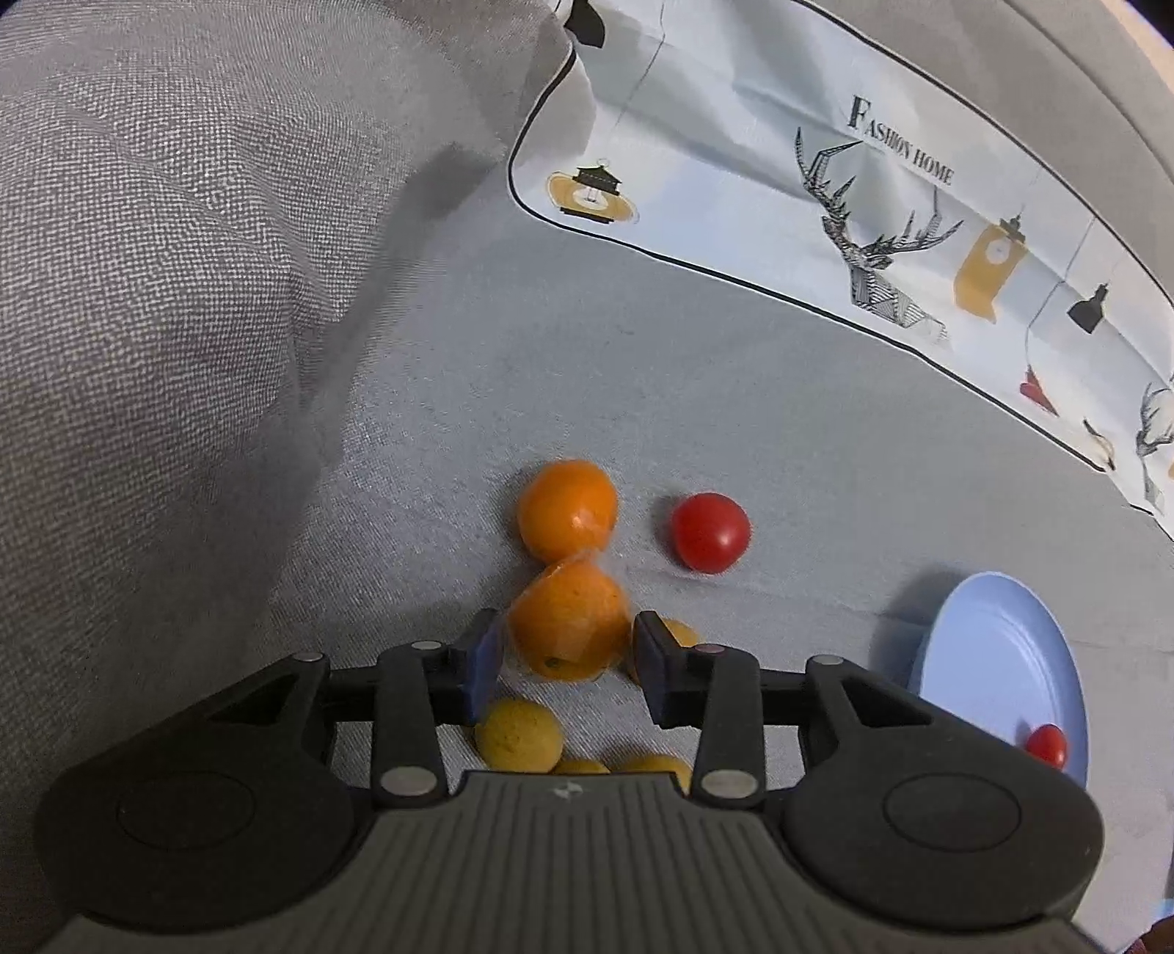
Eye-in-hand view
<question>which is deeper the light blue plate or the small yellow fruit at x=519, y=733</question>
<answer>the light blue plate</answer>
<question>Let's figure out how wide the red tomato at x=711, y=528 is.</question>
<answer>~3.2 cm</answer>
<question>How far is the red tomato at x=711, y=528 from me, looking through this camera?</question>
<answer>~20.4 cm</answer>
